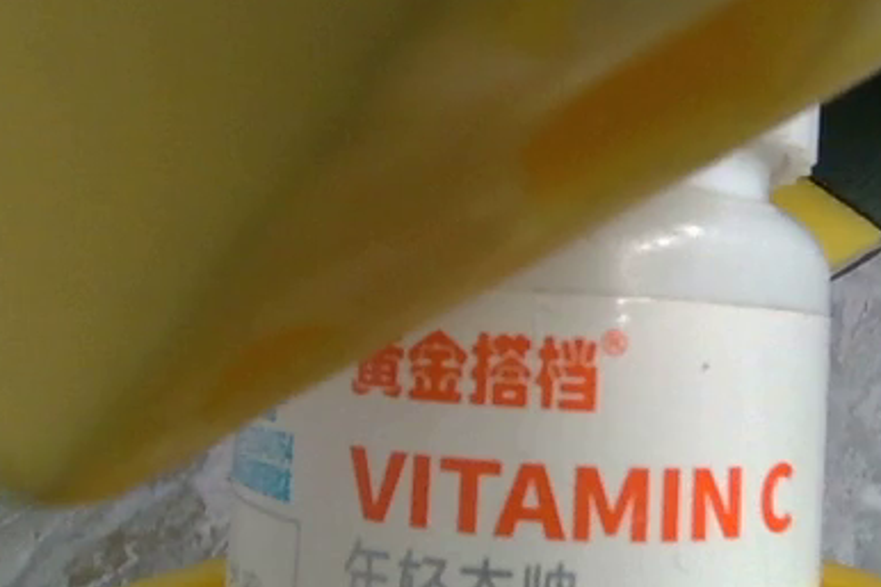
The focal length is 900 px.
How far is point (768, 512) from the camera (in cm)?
5.5
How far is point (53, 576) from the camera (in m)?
0.291
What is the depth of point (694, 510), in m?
0.051
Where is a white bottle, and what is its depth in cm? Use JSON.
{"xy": [526, 544], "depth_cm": 4.9}
